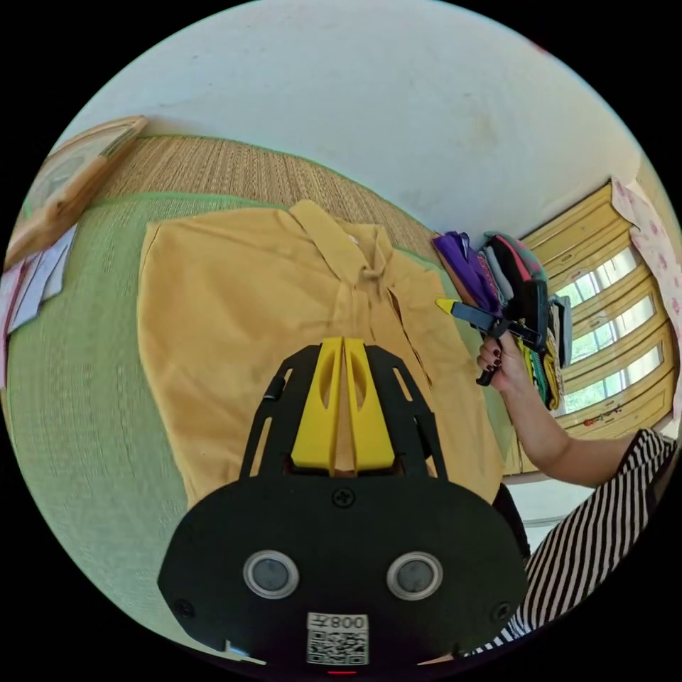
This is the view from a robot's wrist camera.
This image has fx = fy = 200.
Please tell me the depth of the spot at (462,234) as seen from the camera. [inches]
The camera is 31.9 inches from the spot at (462,234).
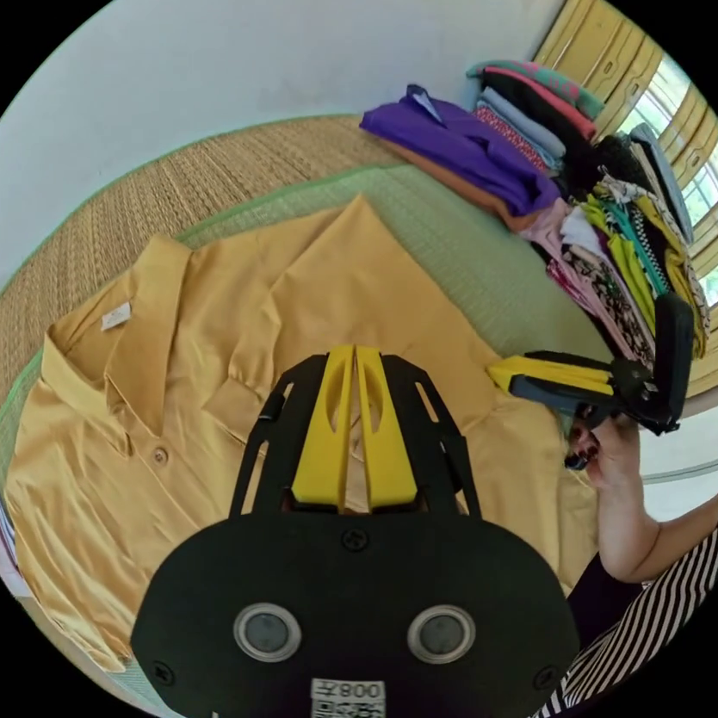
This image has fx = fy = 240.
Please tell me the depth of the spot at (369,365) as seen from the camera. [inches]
The camera is 4.3 inches from the spot at (369,365).
